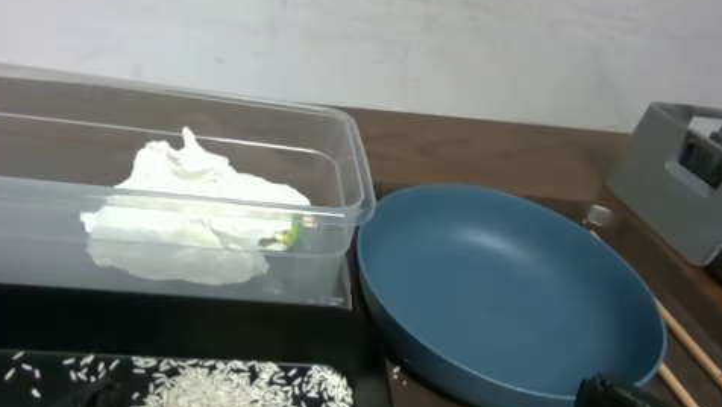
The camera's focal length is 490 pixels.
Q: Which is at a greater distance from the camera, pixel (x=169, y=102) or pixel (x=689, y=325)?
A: Pixel (x=689, y=325)
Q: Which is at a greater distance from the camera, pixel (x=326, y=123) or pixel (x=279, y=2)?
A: Pixel (x=279, y=2)
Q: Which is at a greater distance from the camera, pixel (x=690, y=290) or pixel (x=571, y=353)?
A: Pixel (x=690, y=290)
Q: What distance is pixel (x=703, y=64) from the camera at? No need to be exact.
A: 0.71 m
